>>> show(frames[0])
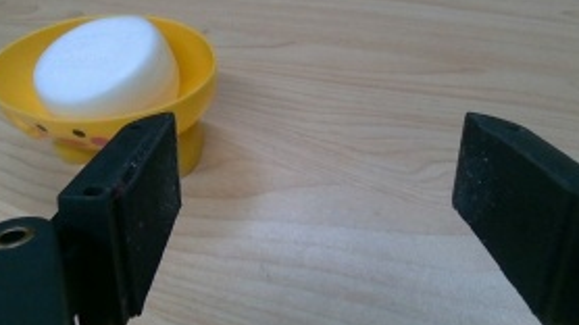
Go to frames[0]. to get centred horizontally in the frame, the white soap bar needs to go right.
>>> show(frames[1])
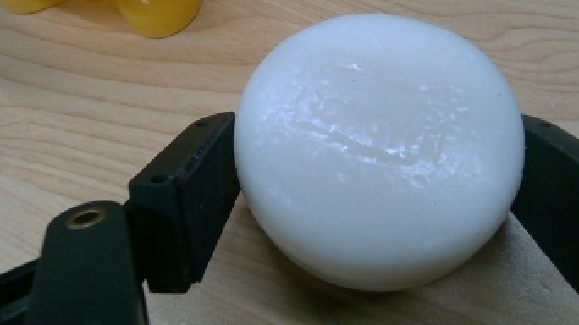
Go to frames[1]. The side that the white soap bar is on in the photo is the right.
